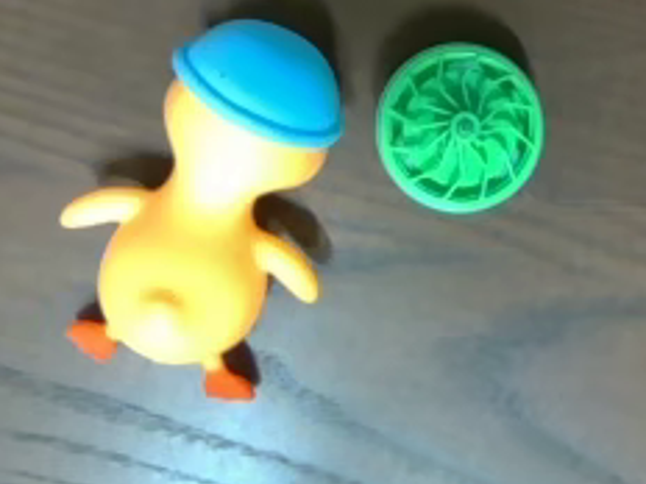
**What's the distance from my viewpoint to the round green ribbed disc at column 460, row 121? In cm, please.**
27 cm

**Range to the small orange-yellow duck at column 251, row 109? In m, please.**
0.25 m

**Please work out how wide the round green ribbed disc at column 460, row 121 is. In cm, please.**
5 cm

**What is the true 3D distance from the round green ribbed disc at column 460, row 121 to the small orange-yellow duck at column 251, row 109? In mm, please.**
64 mm

